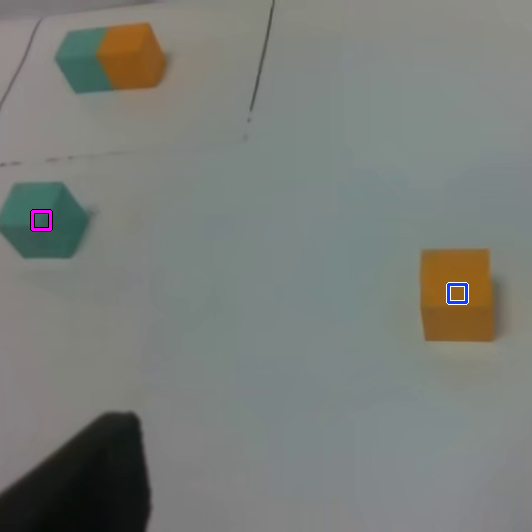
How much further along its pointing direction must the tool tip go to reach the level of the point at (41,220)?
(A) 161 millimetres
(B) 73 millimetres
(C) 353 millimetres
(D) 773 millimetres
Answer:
C
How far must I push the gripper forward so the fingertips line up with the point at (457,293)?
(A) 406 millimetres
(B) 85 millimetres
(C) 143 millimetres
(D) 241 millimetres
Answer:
D
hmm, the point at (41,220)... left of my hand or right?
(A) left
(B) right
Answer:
A
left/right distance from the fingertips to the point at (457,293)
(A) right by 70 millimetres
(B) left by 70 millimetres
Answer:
A
